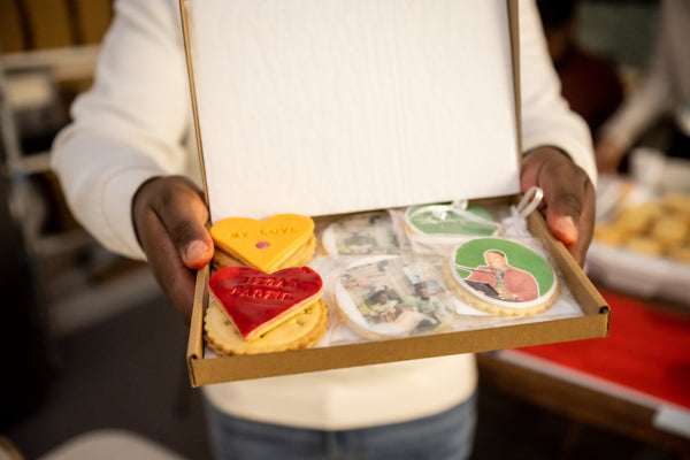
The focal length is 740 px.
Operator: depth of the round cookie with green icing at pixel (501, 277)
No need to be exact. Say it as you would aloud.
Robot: Forty-six centimetres
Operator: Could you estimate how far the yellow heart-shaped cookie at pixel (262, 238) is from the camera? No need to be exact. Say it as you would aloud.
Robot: Forty-nine centimetres
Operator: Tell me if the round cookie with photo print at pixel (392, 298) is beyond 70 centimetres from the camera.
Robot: Nope
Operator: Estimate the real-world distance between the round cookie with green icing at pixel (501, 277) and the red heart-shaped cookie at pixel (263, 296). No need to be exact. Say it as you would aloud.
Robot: Fifteen centimetres
